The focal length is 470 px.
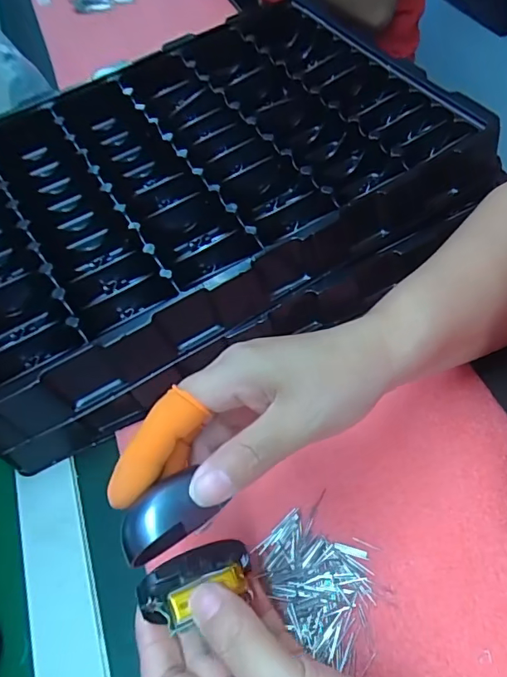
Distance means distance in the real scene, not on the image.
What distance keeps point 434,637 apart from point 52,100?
58.1cm

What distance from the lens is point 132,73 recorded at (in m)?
0.54

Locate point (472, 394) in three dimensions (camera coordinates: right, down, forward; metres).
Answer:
(0.163, 0.042, 0.320)

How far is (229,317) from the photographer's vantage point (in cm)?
36.6

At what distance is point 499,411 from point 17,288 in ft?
1.23

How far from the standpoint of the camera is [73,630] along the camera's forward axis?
0.31m

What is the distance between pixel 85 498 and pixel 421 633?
0.25m

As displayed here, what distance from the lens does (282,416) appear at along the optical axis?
215 millimetres

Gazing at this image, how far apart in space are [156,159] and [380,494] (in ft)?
1.25

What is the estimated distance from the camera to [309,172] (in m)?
0.41

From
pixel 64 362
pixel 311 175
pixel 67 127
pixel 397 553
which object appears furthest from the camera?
pixel 67 127

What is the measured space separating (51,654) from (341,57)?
559 mm

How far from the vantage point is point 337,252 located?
38.0cm

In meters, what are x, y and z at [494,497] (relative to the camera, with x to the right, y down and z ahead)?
(0.157, 0.104, 0.273)

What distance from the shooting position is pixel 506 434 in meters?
0.29

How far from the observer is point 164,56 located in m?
0.55

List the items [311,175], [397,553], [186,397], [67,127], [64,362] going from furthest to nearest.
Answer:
[67,127] > [311,175] > [64,362] > [397,553] > [186,397]

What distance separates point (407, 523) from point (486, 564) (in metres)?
0.05

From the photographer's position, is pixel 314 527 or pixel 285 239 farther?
pixel 285 239

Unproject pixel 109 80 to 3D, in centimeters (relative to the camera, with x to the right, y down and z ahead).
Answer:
(-13.5, -25.7, 54.7)

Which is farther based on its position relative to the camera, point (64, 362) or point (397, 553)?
point (64, 362)

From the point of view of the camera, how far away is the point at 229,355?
8.96 inches

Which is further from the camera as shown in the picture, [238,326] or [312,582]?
[238,326]
